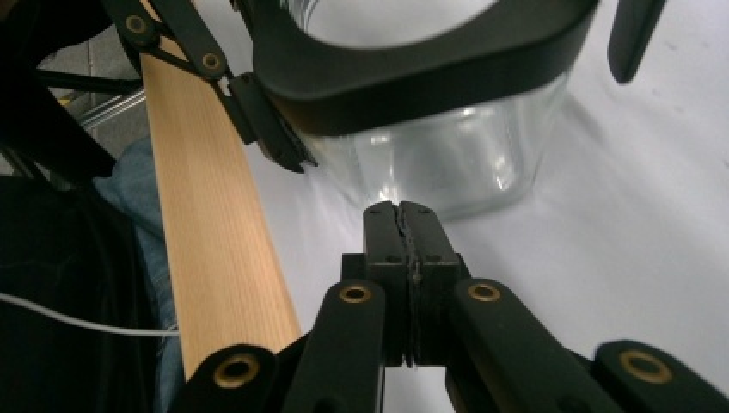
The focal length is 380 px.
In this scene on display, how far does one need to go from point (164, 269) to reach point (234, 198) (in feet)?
0.32

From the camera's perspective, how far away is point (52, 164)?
13.76 inches

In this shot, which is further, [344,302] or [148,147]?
[148,147]

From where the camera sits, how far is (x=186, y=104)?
8.77 inches

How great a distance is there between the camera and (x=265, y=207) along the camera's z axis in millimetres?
172

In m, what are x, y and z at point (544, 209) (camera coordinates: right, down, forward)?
(0.068, 0.001, 0.140)

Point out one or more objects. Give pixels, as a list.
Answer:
- glass wall (447, 164)

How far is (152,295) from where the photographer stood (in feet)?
0.80

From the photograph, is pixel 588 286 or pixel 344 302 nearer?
pixel 344 302

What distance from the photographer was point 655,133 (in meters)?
0.14

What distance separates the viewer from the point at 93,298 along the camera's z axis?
0.22 metres

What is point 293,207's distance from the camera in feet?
0.55

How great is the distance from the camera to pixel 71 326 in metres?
0.20

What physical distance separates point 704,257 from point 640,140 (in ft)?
0.15

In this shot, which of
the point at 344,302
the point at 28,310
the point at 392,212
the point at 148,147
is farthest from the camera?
the point at 148,147

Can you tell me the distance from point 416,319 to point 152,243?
24.2 centimetres

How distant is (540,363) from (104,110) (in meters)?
1.53

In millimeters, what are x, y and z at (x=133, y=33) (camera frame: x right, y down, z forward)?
(-73, -55, 118)
